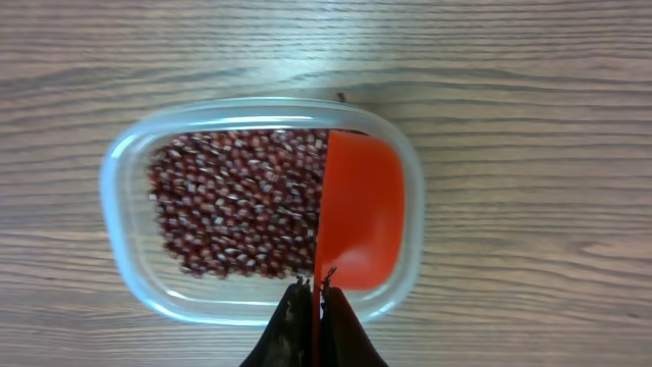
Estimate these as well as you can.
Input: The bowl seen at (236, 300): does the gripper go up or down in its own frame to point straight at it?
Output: Down.
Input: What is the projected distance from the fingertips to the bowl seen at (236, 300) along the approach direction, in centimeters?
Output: 7.4 centimeters.
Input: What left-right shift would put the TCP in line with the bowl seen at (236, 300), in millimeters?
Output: Left by 51 millimeters.
